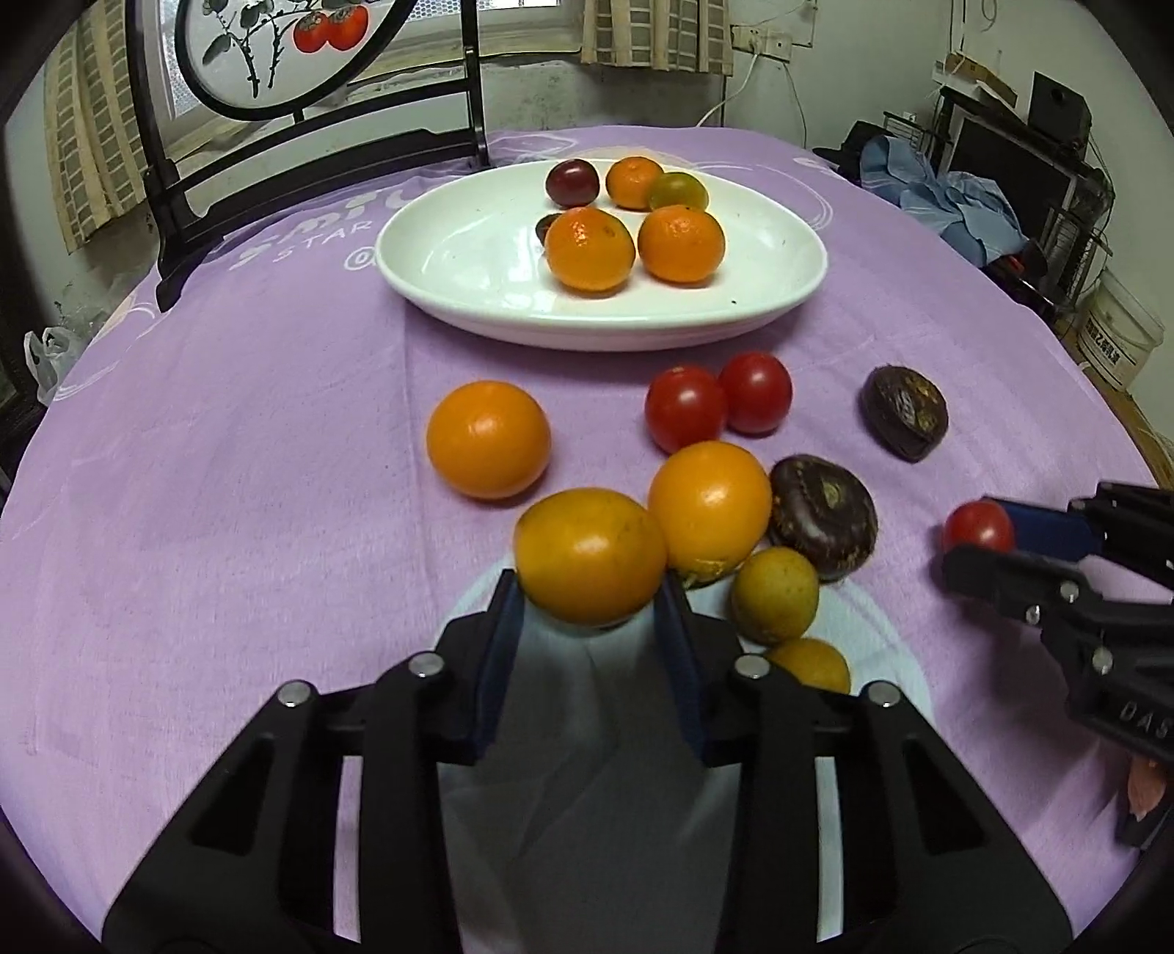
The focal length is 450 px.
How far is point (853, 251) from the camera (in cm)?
26.4
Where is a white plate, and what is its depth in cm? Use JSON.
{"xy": [462, 253], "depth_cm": 24.3}
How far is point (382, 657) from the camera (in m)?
0.111
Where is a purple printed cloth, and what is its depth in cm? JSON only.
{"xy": [230, 514], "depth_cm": 13.6}
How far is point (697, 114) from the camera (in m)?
0.852
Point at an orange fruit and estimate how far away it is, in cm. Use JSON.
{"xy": [486, 439], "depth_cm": 12.5}
